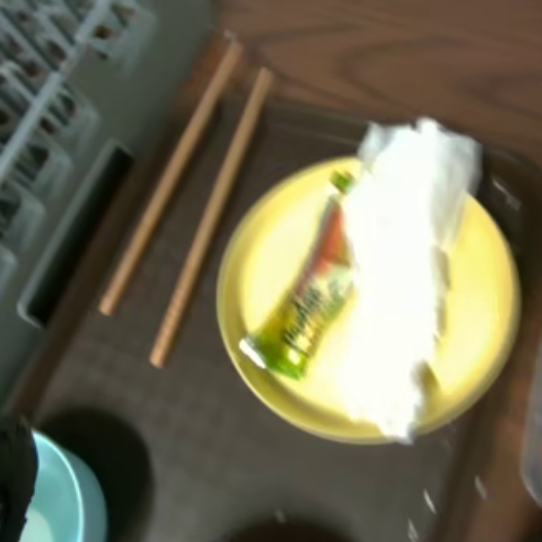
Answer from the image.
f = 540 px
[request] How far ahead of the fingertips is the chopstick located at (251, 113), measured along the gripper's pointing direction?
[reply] Roughly 35.6 centimetres.
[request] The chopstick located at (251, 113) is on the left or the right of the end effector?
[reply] Left.
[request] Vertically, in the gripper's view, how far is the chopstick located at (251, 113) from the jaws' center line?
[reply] 0.7 centimetres up.
